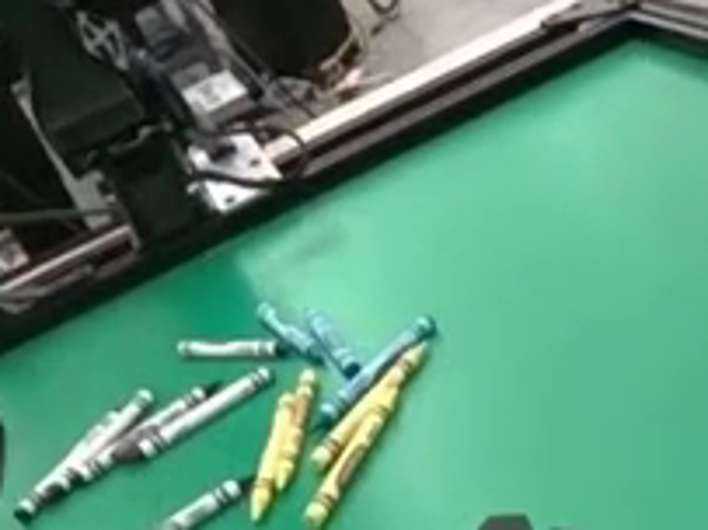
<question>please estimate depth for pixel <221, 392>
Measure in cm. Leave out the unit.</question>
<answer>61.6</answer>
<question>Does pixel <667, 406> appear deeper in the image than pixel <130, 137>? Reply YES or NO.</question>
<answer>NO.</answer>
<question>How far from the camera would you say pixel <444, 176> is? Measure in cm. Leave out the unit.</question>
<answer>77.5</answer>
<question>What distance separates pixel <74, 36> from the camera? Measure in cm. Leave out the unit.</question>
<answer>72.4</answer>
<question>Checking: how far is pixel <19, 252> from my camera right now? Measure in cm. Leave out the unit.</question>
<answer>109.2</answer>
